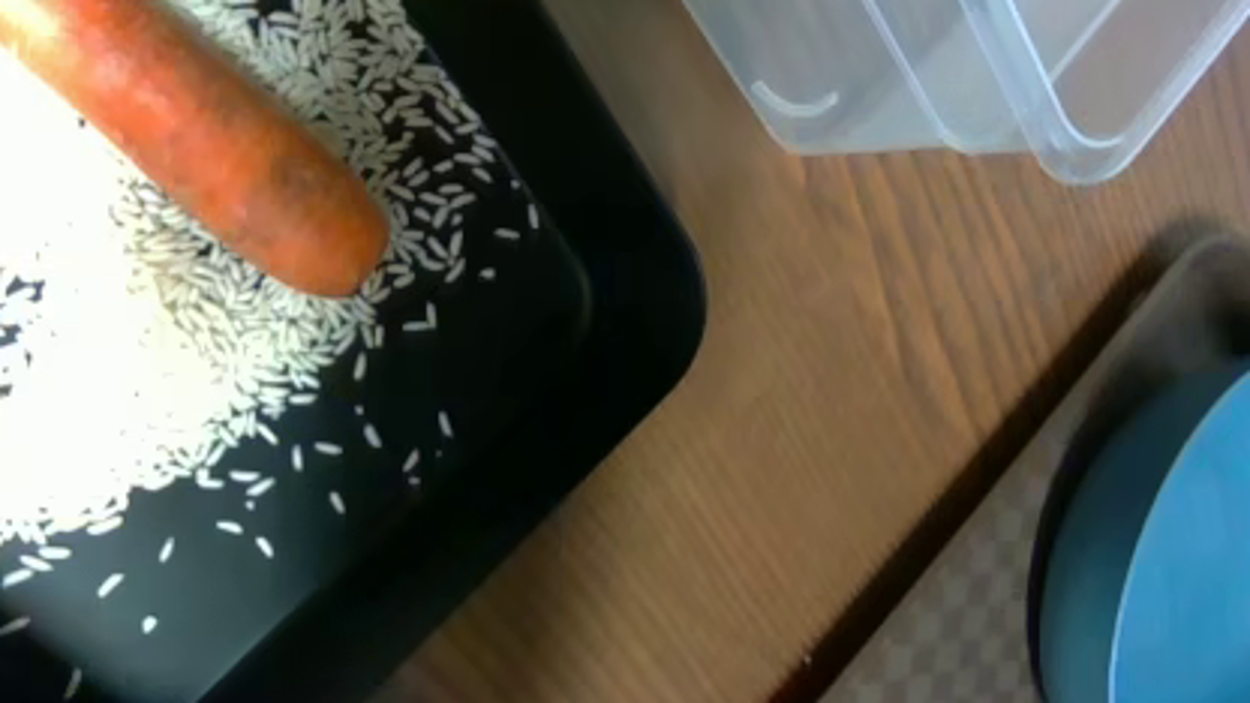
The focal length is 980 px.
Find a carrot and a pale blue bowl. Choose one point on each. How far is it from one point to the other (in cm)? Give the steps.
Carrot: pixel (202, 127), depth ≈ 18.8 cm
Pale blue bowl: pixel (1230, 530), depth ≈ 42.4 cm
Gap in the image plane ≈ 37.4 cm
Depth gap = 42.4 − 18.8 = 23.6 cm
Distance = √(gap in the image plane² + depth gap²) = √(37.4² + 23.6²) = 44.2 cm
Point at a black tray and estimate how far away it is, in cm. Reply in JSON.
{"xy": [214, 698], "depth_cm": 23.3}
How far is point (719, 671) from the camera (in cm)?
31.5
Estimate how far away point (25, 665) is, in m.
0.21
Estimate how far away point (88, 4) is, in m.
0.18
